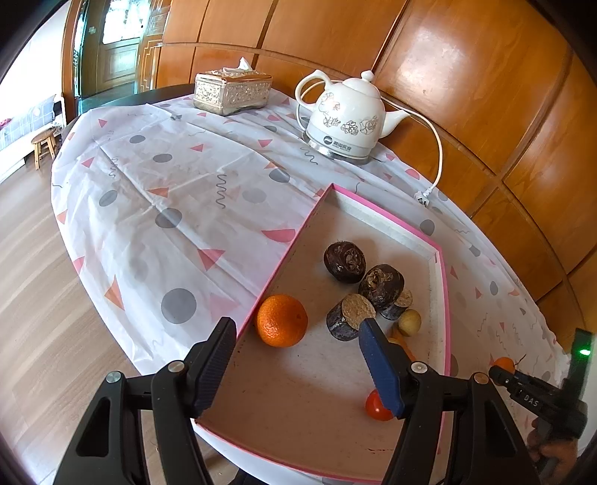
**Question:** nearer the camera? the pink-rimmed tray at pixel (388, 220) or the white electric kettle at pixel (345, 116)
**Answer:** the pink-rimmed tray

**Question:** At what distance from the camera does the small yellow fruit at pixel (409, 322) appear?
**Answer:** 19.1 cm

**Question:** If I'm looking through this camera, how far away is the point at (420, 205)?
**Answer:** 34.9 cm

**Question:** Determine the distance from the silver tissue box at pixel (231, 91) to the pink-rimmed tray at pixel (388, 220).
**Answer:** 41.8 cm

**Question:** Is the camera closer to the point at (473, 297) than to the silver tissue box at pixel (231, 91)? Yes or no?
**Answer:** yes

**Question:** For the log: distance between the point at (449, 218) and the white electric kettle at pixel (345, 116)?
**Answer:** 31.4 cm

